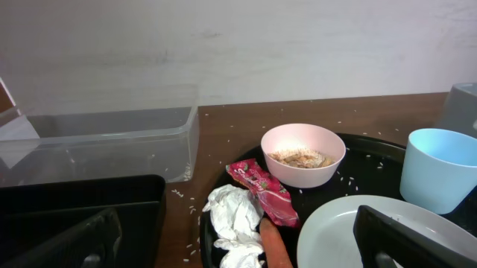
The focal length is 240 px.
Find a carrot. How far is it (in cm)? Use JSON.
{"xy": [273, 246], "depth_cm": 24.9}
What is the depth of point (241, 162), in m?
0.364
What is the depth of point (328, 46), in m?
0.568
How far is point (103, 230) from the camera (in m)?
0.084
